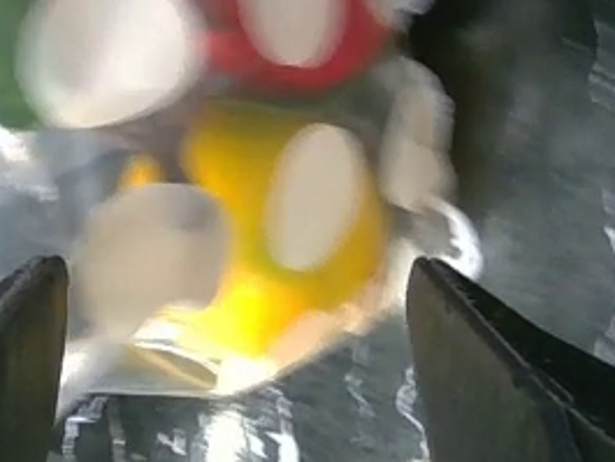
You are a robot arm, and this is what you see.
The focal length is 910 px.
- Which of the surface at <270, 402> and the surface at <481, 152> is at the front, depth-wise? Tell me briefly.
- Going with the surface at <481, 152>.
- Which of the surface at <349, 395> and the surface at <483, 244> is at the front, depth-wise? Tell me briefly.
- Going with the surface at <483, 244>.
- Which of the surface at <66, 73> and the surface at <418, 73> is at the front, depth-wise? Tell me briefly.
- Going with the surface at <66, 73>.
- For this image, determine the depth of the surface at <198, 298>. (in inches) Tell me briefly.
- Close to 7.4 inches.
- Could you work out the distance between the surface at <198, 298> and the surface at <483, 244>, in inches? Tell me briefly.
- My estimate is 3.8 inches.
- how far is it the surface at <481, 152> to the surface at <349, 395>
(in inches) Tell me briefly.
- Best guess: 3.8 inches.
